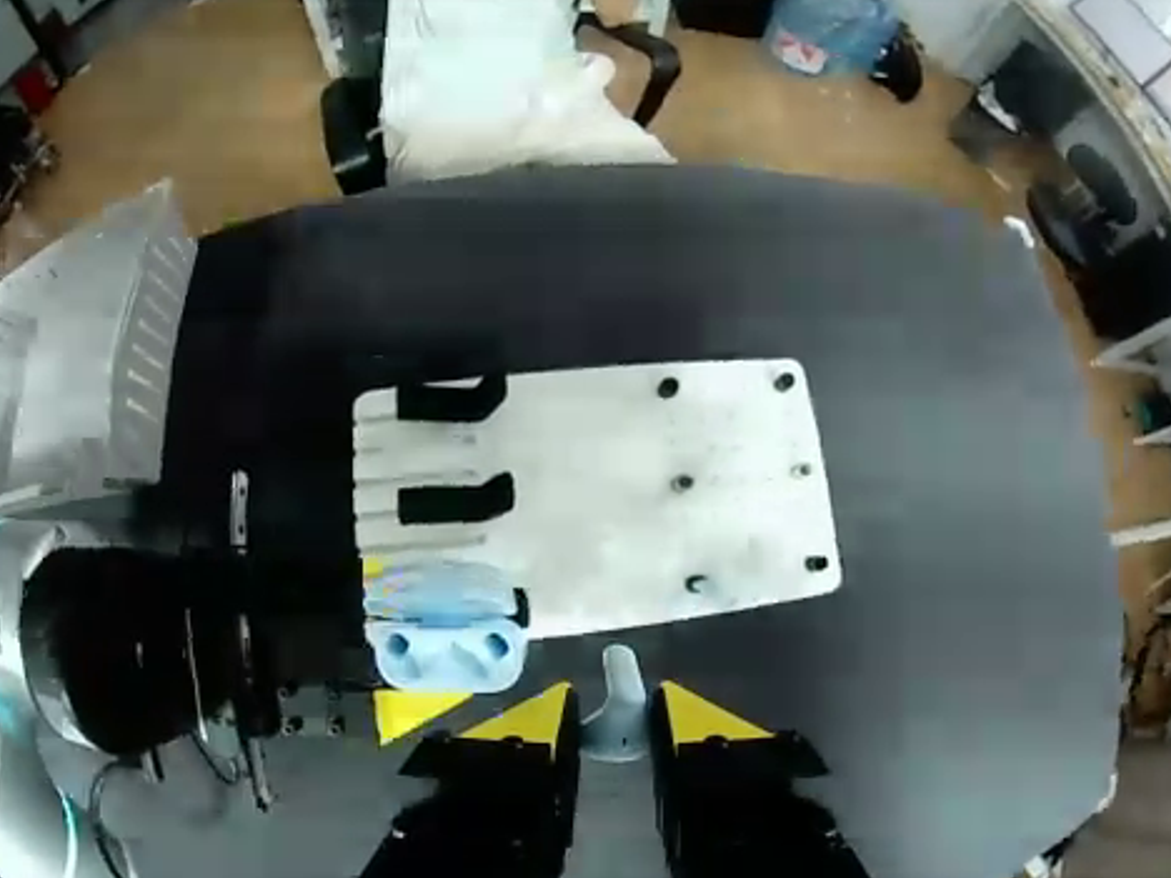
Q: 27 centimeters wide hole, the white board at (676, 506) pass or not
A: Yes.
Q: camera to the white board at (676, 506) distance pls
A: Roughly 31.7 centimeters.
